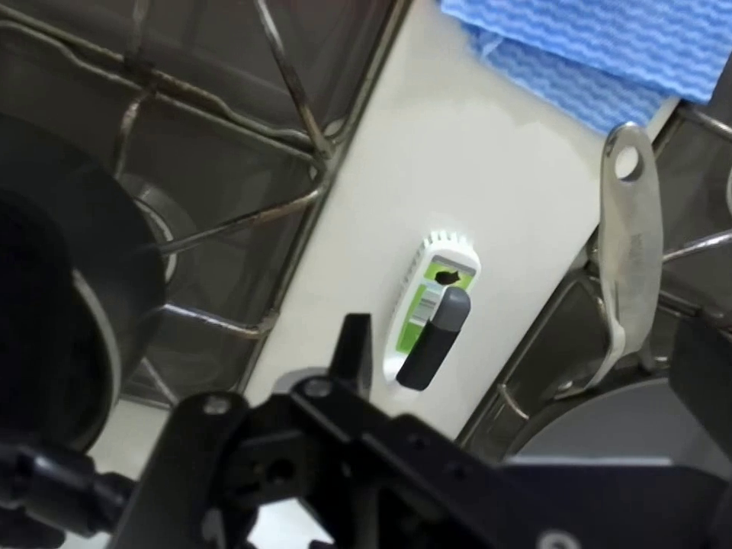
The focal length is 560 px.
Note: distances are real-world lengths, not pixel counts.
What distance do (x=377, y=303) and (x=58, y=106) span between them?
21.6 centimetres

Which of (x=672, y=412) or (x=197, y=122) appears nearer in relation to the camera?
(x=197, y=122)

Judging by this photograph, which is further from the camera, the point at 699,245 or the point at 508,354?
the point at 508,354

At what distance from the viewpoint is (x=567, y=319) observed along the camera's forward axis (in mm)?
390

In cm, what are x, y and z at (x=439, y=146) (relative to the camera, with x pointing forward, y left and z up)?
(32.9, -4.4, 7.6)

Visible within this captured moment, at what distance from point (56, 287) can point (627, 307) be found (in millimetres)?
284

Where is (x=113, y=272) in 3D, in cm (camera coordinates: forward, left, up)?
(25.7, 11.0, 0.1)

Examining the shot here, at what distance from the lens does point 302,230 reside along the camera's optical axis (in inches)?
13.88

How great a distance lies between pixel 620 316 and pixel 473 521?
0.924 ft

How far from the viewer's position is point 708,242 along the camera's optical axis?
33.8cm

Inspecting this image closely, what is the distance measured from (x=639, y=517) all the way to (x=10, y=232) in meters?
0.206

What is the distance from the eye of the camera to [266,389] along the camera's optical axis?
0.416 meters

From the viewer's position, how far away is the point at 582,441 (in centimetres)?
39.9

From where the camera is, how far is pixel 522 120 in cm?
32.1

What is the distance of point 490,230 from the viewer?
35.5 centimetres

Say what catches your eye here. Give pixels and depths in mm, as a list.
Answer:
- white stovetop (488, 175): 338 mm
- green-and-white brush (412, 324): 346 mm

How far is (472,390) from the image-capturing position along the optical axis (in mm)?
421
